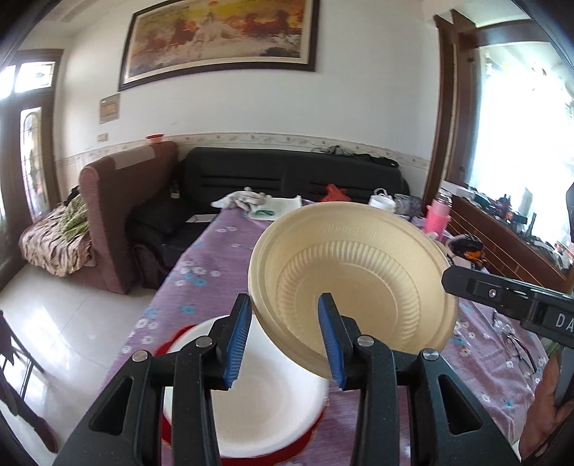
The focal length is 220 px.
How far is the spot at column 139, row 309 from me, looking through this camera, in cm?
It's about 116.9 cm away.

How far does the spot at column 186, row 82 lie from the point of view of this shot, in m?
Close to 1.416 m.

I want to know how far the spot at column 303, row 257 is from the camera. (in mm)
About 170 mm from the camera.

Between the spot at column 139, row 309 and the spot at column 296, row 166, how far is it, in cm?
Around 152.2 cm, point to point.

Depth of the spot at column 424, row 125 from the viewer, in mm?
Around 1564 mm.

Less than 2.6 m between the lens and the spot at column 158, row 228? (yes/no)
Yes.

